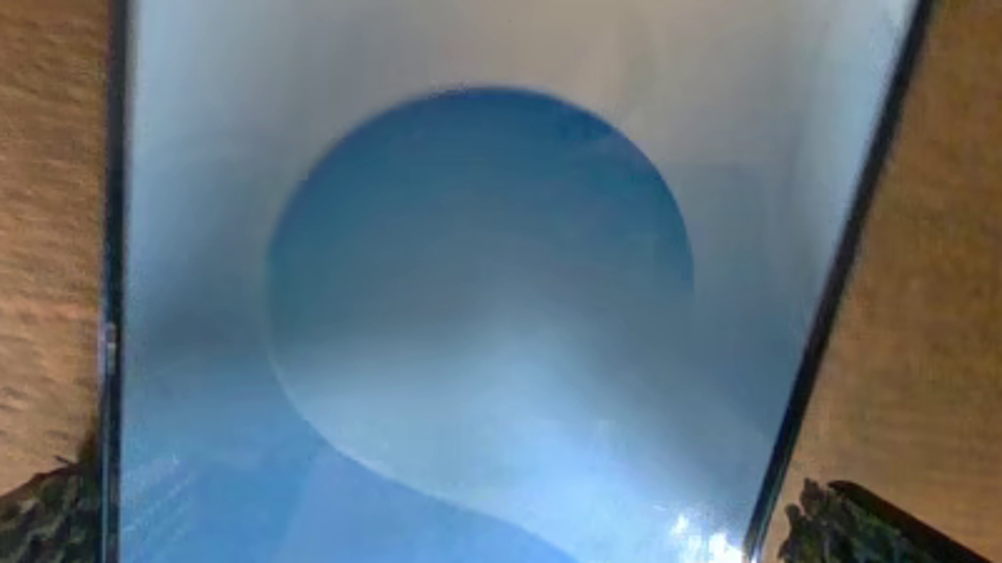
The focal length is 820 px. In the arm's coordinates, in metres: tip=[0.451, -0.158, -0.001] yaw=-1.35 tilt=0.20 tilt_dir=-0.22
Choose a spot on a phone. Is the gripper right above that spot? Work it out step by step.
Phone: at (527, 8)
Where the gripper would land: (462, 519)
Gap right in the picture ≈ 0.006 m
Gap up in the picture ≈ 0.058 m
Picture right, in the arm's axes = (cos(yaw), sin(yaw)) = (cos(-1.35), sin(-1.35)) = (0.219, -0.976)
Picture up, in the arm's axes = (-sin(yaw), cos(yaw)) = (0.976, 0.219)
Move = gap right * picture right + gap up * picture up = 0.006 * (0.219, -0.976) + 0.058 * (0.976, 0.219) = (0.058, 0.007) m
Target = tip + move = (0.451, -0.158) + (0.058, 0.007) = (0.509, -0.151) m
Distance to move = sqrt(0.058^2 + 0.007^2) = 0.058 m
Lined up (within 0.02 m)? 0.058 >= 0.02, so no
